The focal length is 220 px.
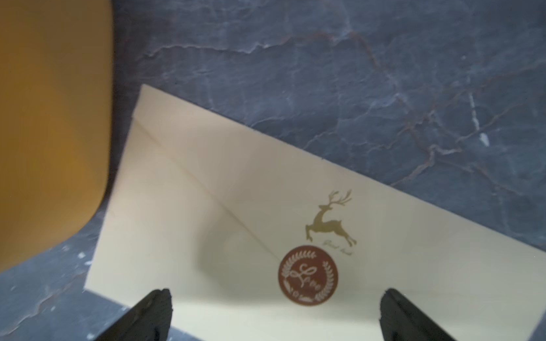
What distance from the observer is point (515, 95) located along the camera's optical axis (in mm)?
99

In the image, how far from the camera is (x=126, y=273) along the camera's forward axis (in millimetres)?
120

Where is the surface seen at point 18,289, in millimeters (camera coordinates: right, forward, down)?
(-147, 127, 64)

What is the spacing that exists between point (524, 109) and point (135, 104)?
18.5 centimetres

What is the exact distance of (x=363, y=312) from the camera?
0.111 meters

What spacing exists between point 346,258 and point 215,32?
122mm

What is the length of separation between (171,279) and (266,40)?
0.125 meters

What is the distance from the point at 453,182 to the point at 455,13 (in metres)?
0.071

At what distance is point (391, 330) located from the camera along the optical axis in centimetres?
8.6

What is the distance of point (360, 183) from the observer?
0.107 meters

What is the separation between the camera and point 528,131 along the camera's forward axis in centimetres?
9.9

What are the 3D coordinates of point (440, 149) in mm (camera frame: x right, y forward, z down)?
(79, 103, -9)

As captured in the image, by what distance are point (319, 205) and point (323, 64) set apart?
0.063 meters

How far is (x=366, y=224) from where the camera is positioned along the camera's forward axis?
108mm

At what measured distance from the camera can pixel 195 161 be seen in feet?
0.371

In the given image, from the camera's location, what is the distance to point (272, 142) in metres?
0.109

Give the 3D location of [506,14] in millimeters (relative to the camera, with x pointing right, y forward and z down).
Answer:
(103, 97, -64)

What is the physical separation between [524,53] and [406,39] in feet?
0.169
